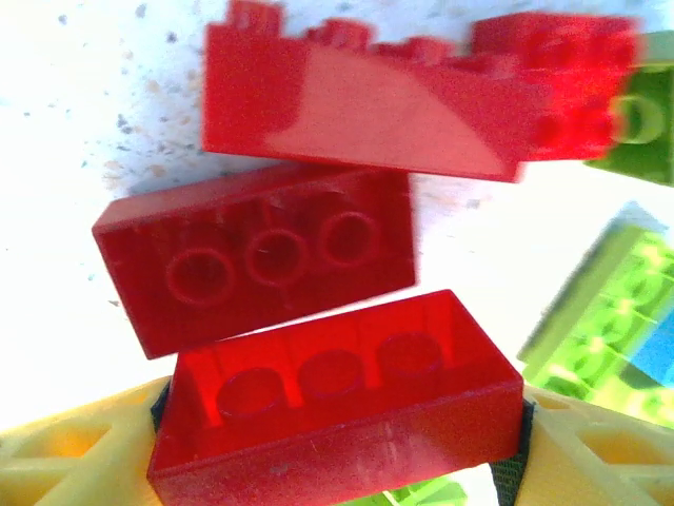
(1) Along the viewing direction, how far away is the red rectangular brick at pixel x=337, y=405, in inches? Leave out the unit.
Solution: 2.8
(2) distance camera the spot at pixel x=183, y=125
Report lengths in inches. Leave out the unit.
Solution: 3.6
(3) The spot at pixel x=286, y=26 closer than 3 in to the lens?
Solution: no
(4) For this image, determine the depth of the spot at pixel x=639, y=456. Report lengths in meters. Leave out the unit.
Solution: 0.065
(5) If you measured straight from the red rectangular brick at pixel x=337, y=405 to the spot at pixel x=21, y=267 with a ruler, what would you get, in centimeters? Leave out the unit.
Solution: 8.0
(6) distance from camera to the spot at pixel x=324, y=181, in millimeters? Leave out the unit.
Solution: 85
